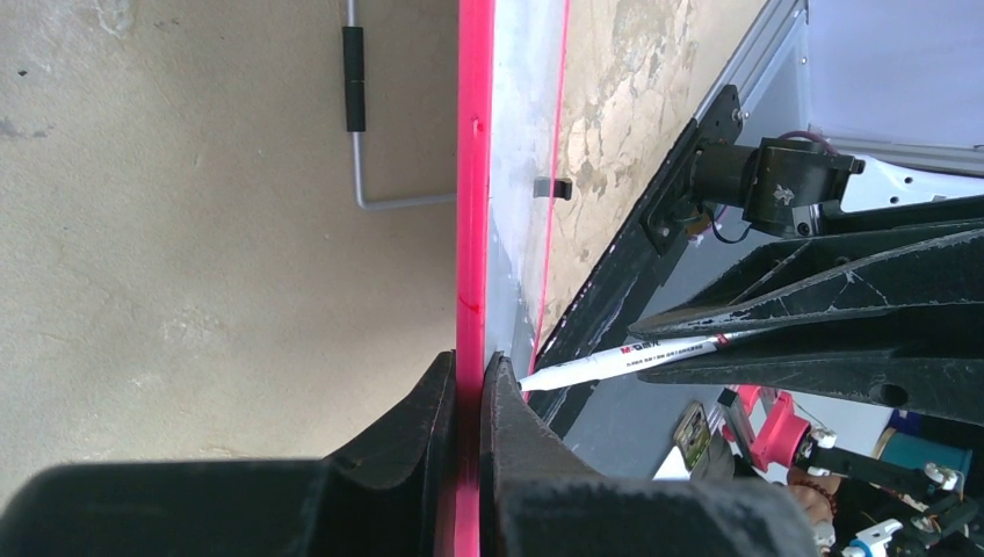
[request] How far do I shift left or right to line up with the marker seen at (637, 356)? (Unit: millimetres) Leave out the unit. Positive means right.
[reply] 59
[request] How far in front of the end effector tip, along its axis, is the marker seen at (637, 356)? (Unit: millimetres) Leave out the unit.
[reply] 21
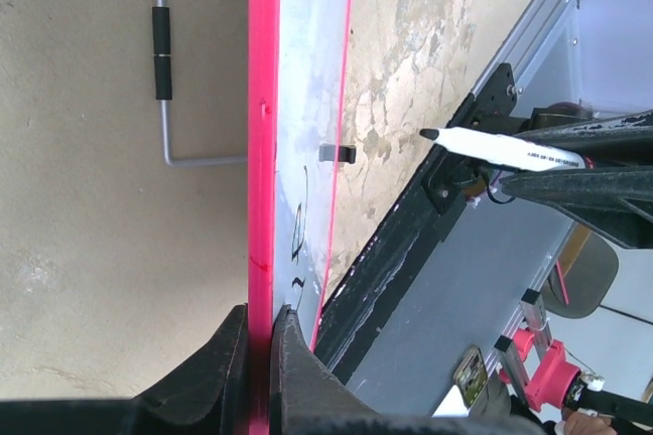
[request] How far do I shift left or right to line up with the white marker seen at (510, 151)? (Unit: millimetres) Leave out the unit. Positive means right.
[reply] 85
[request] How far in front of the end effector tip, along its axis, is the white marker seen at (510, 151)? (Unit: millimetres) Leave out the unit.
[reply] 42
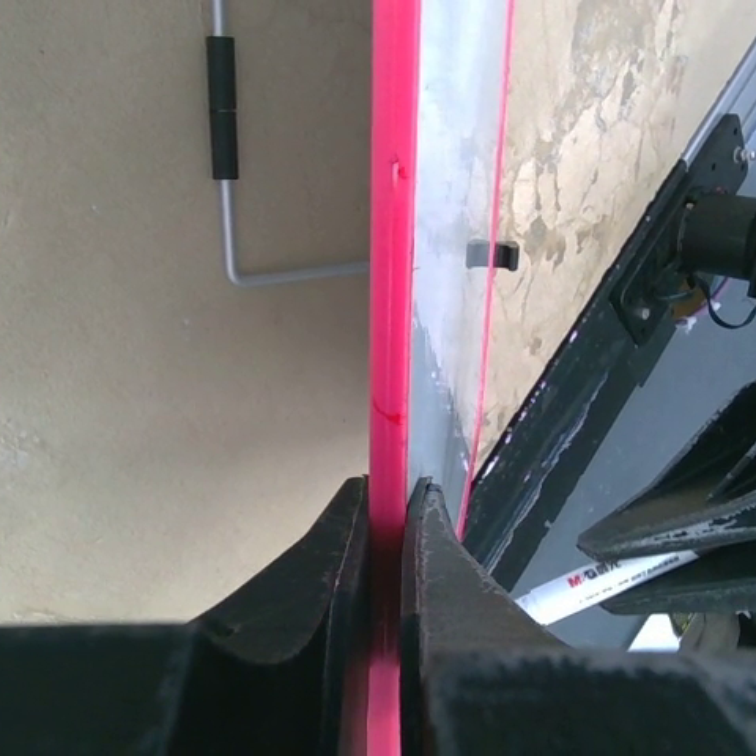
[request] How far do I shift left or right to line up with the white marker seen at (567, 594)? (Unit: millimetres) Leave out the unit. Use signs: + is right.
[reply] 46
